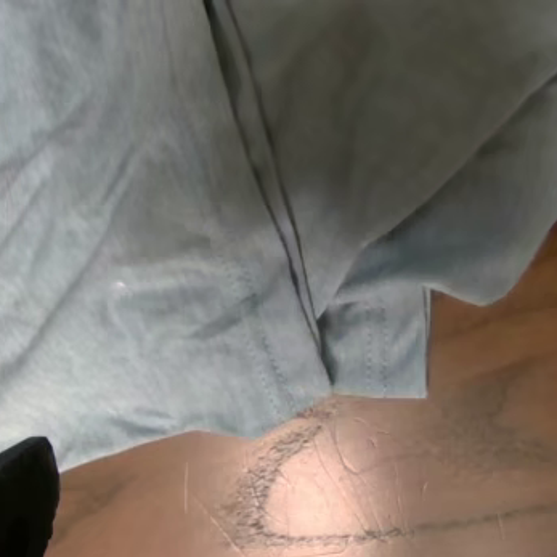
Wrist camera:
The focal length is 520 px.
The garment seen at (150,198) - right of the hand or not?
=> No
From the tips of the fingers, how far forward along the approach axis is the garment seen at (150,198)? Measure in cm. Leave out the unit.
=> 11.4
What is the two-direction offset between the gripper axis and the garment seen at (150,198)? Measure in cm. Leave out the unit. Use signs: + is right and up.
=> (-5.9, 2.2)
